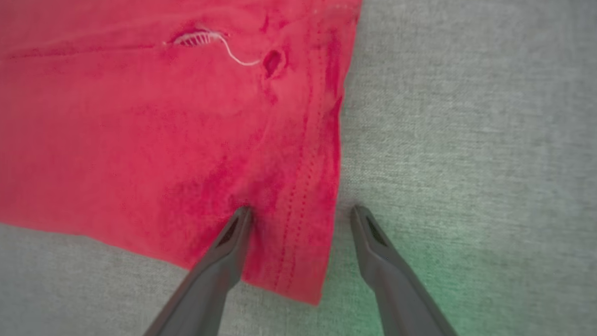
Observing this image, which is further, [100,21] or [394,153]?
[100,21]

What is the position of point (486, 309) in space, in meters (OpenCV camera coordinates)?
(0.069, 0.052, 0.088)

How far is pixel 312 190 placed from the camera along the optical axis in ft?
0.317

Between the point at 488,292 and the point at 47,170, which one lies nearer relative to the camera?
the point at 488,292

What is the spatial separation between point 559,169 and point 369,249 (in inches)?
3.07

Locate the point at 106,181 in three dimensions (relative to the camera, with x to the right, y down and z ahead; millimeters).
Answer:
(-93, 7, 115)

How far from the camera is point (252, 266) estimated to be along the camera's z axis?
0.331 feet

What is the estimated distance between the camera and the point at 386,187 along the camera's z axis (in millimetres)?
96

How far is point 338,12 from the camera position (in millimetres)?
101

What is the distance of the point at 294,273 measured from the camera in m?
0.098

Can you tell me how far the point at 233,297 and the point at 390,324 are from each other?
0.066m

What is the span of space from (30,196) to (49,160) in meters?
0.023

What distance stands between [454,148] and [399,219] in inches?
1.34

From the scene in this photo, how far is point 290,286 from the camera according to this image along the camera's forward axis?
9.9 centimetres

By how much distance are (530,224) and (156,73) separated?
0.167 m

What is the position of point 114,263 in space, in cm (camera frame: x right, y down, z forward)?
(-8.9, 4.6, 11.4)

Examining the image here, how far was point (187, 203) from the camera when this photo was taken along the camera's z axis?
0.106m

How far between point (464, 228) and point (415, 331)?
0.051 metres

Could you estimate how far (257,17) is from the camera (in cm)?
10.6

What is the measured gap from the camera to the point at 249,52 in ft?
0.345
